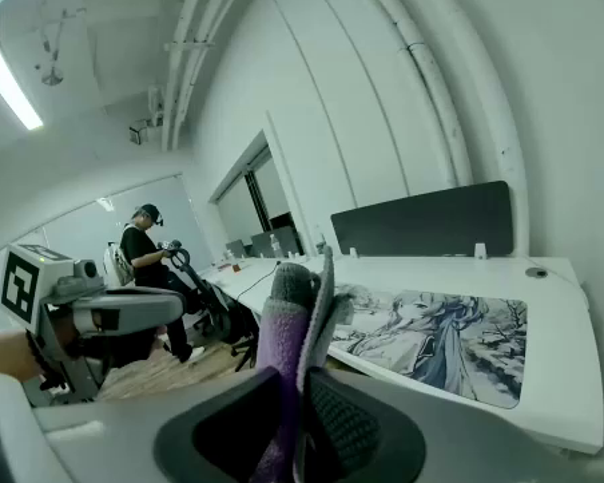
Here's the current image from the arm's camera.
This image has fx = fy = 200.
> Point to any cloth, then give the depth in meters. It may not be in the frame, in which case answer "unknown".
(291, 315), 0.10 m
